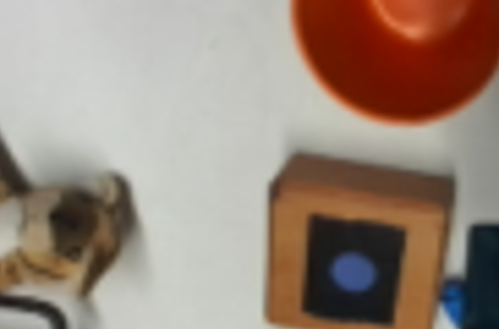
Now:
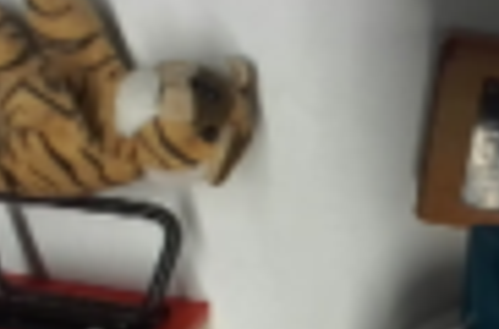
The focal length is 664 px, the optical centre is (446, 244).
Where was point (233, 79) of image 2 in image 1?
[102, 198]
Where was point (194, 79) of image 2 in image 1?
[54, 212]
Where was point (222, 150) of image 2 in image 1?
[83, 269]
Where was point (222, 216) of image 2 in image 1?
[114, 301]
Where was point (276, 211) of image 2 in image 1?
[161, 298]
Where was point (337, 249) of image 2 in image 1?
out of view
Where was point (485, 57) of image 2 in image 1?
[308, 197]
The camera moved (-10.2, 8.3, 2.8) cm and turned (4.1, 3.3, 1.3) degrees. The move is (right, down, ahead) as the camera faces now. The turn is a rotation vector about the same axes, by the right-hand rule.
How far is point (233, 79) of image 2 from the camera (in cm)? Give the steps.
Match in image 1: (102, 198)
Lens distortion: small
Corrected for the turn = (102, 198) rotated by (-4.1, -3.3, -1.3) degrees = (52, 253)
Disparity in x = 52 - 233 = -181 px
Pixels from centre = 52 - 446 = -394 px
Depth = (focal length × move right - pixels from centre × move ahead) / disparity = (664 × (-10.2) - (-394) × 2.8) / (-181) = (-6772.8 - (-1103.2)) / (-181) = -5669.6 / (-181) = 31.3 cm
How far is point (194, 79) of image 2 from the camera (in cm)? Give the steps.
Match in image 1: (54, 212)
Lens distortion: small
Corrected for the turn = (54, 212) rotated by (-4.1, -3.3, -1.3) degrees = (1, 269)
Disparity in x = 1 - 194 = -193 px
Pixels from centre = 1 - 446 = -445 px
Depth = (focal length × move right - pixels from centre × move ahead) / disparity = (664 × (-10.2) - (-445) × 2.8) / (-193) = (-6772.8 - (-1246)) / (-193) = -5526.8 / (-193) = 28.6 cm
